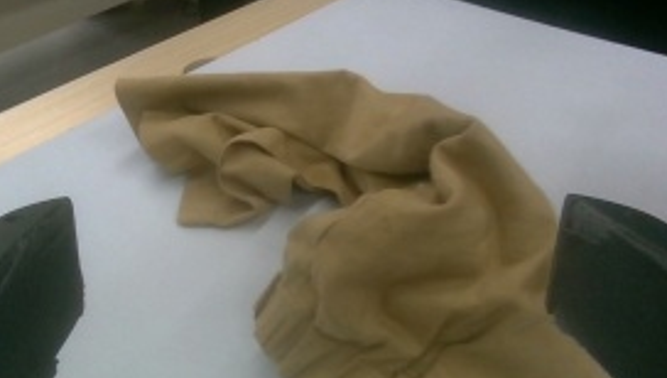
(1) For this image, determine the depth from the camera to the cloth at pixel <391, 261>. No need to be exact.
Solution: About 188 mm
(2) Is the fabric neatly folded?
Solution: No, it's crumpled
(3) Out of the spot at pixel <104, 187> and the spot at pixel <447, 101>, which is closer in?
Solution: The spot at pixel <104, 187>
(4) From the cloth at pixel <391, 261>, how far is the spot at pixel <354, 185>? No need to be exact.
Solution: About 129 mm
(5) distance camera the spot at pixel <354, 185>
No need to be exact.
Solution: About 315 mm
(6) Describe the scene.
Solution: A crumpled tan piece of fabric lies on a pale, flat surface with a light wood-coloured edge behind it. Two dark gripper fingers show at the left and right sides of the view.
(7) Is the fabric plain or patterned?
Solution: Plain, with creases and folds
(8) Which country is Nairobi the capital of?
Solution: Nairobi is the capital of Kenya.
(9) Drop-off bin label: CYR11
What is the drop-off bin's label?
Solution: The drop-off bin's label is CYR11.
